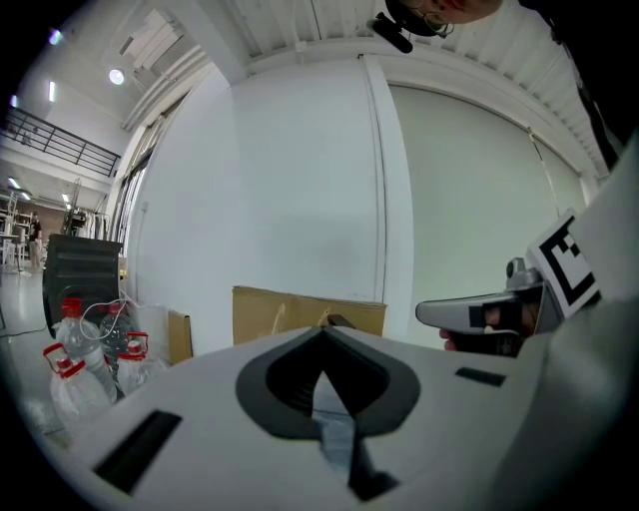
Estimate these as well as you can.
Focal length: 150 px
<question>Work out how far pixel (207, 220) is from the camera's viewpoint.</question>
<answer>~653 millimetres.</answer>
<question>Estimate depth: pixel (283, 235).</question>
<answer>~578 millimetres.</answer>
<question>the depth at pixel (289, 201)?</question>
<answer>~583 millimetres.</answer>
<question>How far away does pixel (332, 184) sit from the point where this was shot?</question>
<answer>~560 millimetres.</answer>
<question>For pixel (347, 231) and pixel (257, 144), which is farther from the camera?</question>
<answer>Pixel (257, 144).</answer>
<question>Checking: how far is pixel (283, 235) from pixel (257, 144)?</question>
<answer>~524 millimetres.</answer>
